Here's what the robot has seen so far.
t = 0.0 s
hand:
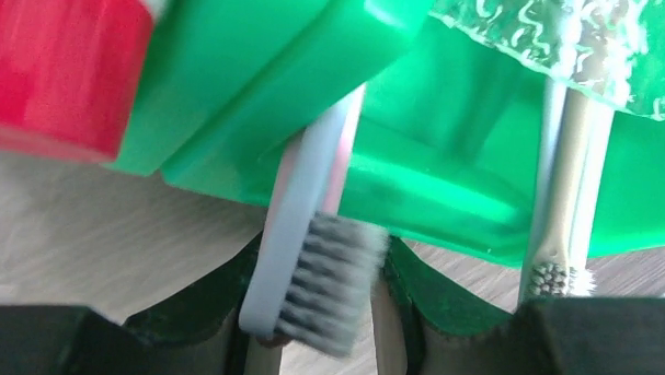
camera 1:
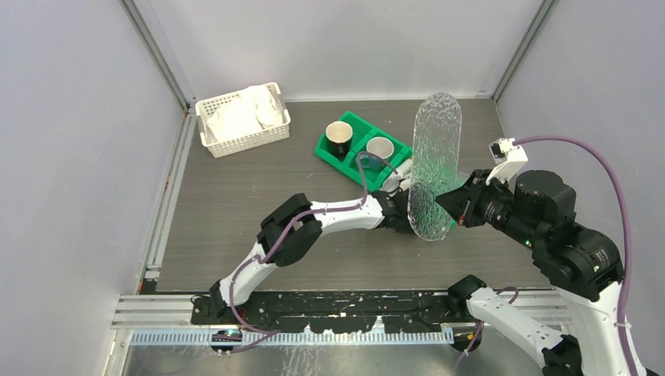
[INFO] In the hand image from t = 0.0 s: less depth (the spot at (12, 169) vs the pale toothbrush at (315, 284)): the pale toothbrush at (315, 284)
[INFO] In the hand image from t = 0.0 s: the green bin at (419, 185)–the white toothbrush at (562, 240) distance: 3.2 cm
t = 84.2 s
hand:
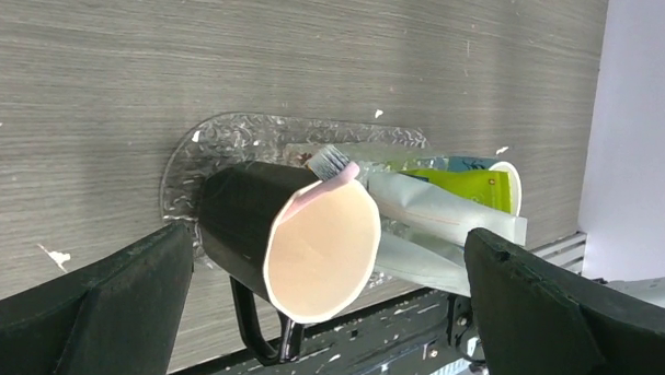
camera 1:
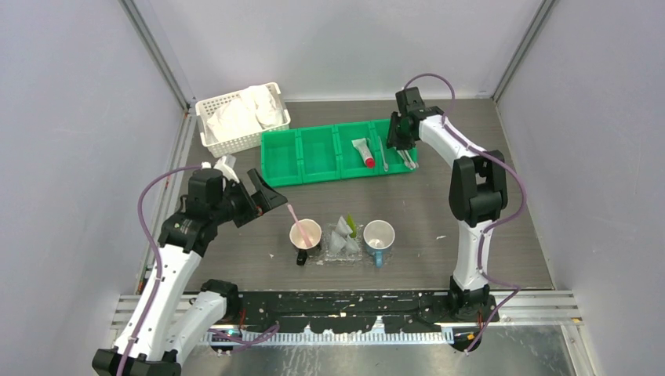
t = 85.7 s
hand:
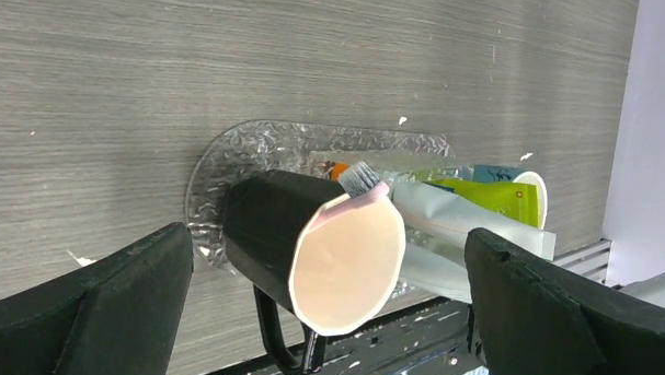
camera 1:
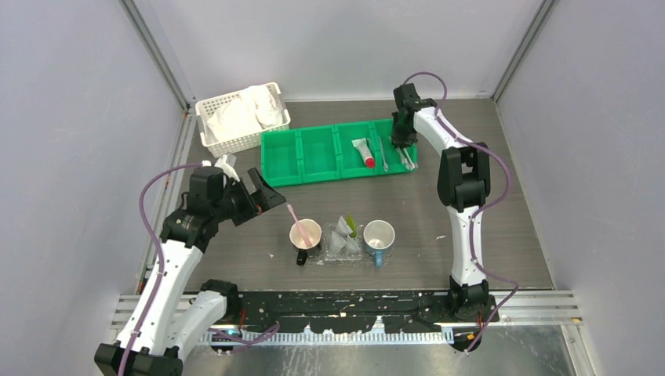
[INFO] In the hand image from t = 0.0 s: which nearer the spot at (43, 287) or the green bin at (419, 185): the green bin at (419, 185)
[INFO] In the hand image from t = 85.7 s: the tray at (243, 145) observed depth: 33.6 cm
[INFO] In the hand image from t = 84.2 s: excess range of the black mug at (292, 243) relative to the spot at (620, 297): 17.2 cm
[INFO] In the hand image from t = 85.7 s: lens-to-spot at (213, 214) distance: 33.1 cm
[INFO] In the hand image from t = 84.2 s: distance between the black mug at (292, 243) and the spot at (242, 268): 3.0 cm
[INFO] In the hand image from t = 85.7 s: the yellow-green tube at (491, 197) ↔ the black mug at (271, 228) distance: 15.1 cm
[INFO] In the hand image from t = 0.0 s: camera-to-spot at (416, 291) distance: 8.9 cm
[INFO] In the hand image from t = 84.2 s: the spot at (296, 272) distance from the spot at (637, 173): 71.5 cm
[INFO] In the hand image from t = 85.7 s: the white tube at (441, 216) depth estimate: 31.4 cm
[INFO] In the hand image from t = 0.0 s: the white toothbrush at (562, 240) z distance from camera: 10.0 cm
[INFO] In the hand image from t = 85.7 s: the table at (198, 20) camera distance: 29.9 cm
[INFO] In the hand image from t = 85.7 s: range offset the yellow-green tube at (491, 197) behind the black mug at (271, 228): 5.9 cm
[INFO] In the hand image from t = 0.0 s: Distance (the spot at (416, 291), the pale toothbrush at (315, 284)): 1.9 cm
